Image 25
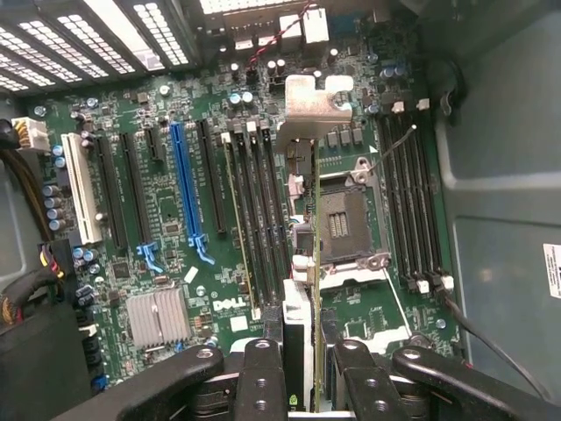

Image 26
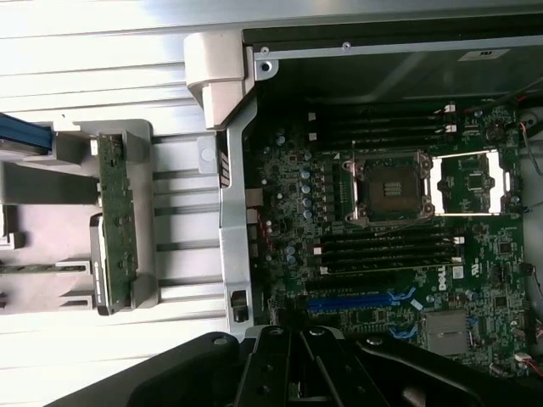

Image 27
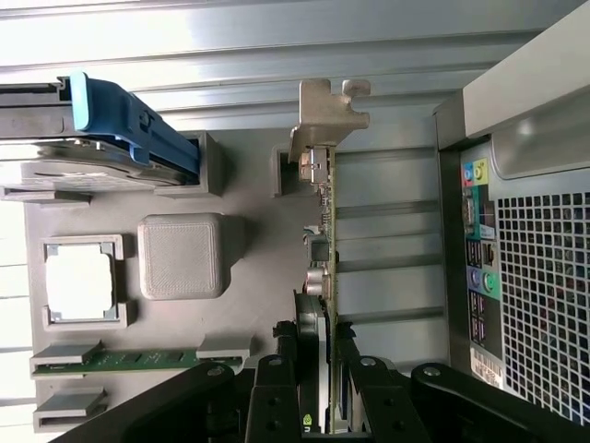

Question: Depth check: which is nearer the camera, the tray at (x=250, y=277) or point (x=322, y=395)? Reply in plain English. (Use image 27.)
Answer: In the comparison between the tray at (x=250, y=277) and point (x=322, y=395), the closer to the camera is point (x=322, y=395).

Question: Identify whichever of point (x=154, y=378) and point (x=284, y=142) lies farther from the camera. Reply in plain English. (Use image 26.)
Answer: Between point (x=154, y=378) and point (x=284, y=142), the object deeper in the scene is point (x=284, y=142).

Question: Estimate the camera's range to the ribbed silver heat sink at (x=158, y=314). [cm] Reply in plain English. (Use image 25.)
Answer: The distance between the lens and the ribbed silver heat sink at (x=158, y=314) is 27.6 centimetres.

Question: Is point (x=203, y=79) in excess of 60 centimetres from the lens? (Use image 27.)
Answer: nope

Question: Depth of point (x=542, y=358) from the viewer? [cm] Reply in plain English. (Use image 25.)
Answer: The range from the camera to point (x=542, y=358) is 20.6 centimetres.

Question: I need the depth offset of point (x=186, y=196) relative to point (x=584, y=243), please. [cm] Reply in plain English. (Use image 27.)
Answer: Relative to point (x=584, y=243), point (x=186, y=196) is further back by 9.4 centimetres.

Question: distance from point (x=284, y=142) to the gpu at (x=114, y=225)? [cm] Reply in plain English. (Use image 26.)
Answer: Measured point to point, point (x=284, y=142) and the gpu at (x=114, y=225) are 18.4 centimetres apart.

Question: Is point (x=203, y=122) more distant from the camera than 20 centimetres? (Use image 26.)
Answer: yep

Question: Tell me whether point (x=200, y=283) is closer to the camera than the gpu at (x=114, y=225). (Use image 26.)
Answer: nope

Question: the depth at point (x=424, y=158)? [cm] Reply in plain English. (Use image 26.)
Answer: The distance from the camera to point (x=424, y=158) comes out to 35.1 centimetres.

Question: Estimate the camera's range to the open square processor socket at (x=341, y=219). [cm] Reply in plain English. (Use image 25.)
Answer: The open square processor socket at (x=341, y=219) appears at a camera distance of 28.4 centimetres.

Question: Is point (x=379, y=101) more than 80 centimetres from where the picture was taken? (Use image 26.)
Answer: nope

